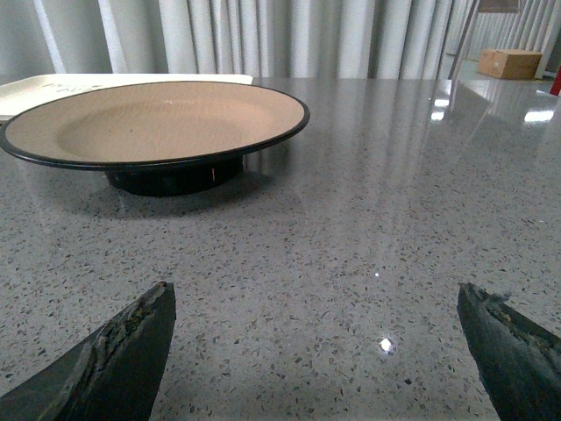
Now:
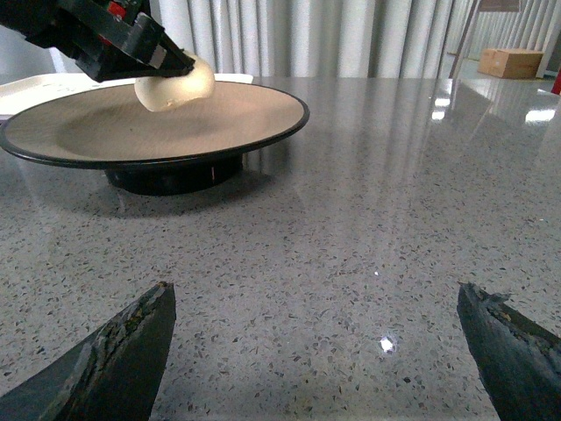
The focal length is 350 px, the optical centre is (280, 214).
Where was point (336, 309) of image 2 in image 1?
[336, 310]
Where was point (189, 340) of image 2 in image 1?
[191, 342]
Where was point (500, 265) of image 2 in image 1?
[501, 266]
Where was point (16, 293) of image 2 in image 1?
[17, 294]
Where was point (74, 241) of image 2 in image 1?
[74, 242]
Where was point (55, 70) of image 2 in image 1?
[55, 71]
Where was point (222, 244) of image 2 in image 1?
[222, 245]
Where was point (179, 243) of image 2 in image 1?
[179, 244]
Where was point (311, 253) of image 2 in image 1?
[312, 255]
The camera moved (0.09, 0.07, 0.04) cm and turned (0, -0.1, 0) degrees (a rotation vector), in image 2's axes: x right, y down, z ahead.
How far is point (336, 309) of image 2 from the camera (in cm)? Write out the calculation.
Match in image 1: (336, 310)
Lens distortion: small
Corrected for the turn = (336, 310) rotated by (0, 0.1, 0) degrees = (337, 310)
Disparity in x = 337 - 336 = 1 px, too small to triangulate
Depth: about 16.0 cm
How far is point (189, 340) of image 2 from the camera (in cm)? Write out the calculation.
Match in image 1: (191, 342)
Lens distortion: small
Corrected for the turn = (191, 342) rotated by (0, 0.1, 0) degrees = (192, 342)
Disparity in x = 192 - 189 = 3 px, too small to triangulate
Depth: about 14.4 cm
